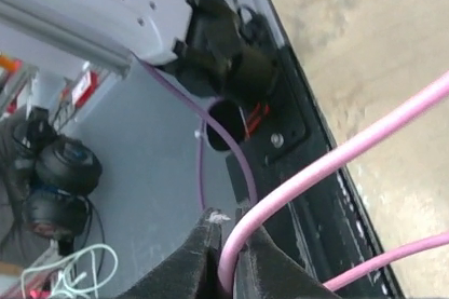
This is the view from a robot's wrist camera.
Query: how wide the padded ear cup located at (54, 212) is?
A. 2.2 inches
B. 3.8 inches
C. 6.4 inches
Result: B
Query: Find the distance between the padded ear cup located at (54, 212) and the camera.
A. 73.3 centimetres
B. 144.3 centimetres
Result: A
